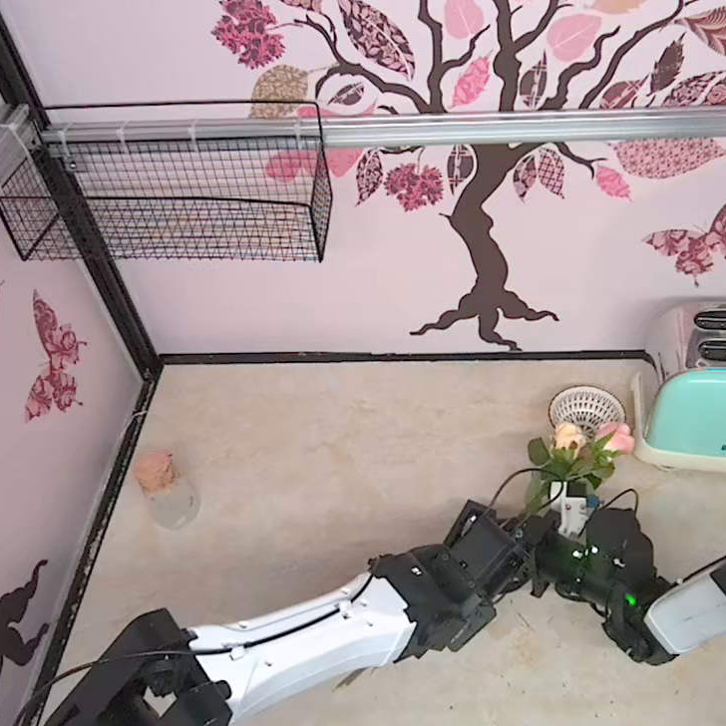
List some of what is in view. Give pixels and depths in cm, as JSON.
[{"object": "glass jar with cork", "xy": [173, 502], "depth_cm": 99.1}]
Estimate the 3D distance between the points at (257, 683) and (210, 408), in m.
0.781
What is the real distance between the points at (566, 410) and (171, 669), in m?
0.756
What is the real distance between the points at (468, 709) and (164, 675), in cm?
46.3
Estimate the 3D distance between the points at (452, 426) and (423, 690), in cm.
42.2
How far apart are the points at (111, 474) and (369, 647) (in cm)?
76.1
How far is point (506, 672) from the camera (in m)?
0.892
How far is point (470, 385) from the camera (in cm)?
120.7
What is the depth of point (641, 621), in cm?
74.3
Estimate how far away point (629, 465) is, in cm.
108.9
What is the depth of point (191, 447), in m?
1.122
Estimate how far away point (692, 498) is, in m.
1.064
